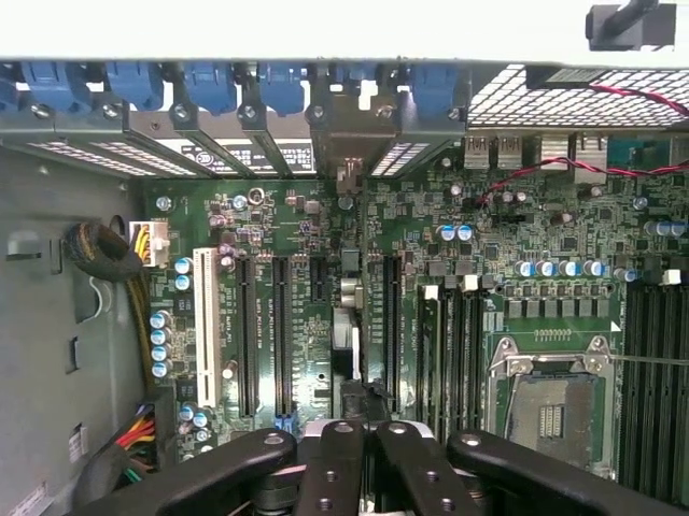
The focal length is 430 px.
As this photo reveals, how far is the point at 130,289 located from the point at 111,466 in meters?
0.09

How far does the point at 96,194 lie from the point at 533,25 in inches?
7.45

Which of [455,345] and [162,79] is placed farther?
[455,345]

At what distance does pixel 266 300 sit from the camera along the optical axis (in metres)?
0.24

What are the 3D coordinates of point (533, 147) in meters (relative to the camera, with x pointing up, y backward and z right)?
(0.060, -0.219, 0.099)

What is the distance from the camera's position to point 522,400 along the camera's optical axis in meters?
0.25

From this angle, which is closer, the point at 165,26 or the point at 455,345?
the point at 165,26

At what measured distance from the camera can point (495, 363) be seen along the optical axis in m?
0.24

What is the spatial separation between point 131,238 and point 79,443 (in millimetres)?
95

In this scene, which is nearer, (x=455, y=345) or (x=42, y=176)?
(x=42, y=176)

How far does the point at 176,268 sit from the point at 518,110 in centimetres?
18.5

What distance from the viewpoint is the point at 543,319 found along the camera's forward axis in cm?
24.5

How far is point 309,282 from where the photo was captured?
23.9 centimetres

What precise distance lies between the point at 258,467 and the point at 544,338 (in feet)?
0.68

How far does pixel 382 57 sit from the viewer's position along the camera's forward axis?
86 millimetres

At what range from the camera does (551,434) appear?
9.82 inches

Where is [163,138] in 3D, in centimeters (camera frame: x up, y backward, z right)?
(4.2, -14.2, -6.1)

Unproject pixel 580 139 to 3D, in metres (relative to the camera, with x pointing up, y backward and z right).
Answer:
(0.062, -0.209, 0.118)

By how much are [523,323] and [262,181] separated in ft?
0.56

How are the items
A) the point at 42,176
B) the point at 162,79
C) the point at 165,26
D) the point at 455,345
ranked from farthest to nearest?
1. the point at 455,345
2. the point at 42,176
3. the point at 162,79
4. the point at 165,26

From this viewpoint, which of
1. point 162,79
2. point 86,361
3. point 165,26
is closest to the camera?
point 165,26

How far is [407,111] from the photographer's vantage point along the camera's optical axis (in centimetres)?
12.7

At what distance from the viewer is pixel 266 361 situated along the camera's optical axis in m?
0.24
